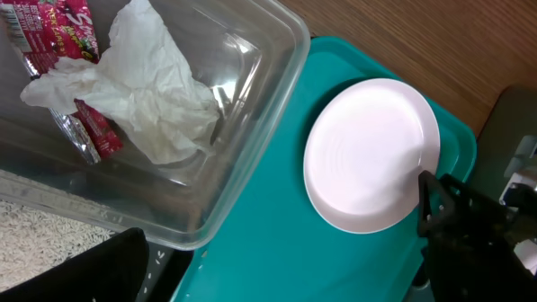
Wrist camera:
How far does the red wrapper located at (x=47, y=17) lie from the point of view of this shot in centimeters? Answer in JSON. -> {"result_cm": 22.0}
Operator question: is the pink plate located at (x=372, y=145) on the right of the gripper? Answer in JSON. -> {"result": true}
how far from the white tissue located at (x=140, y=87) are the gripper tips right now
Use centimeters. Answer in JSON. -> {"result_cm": 20.5}
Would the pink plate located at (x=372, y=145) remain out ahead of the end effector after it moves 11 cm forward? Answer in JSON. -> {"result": true}
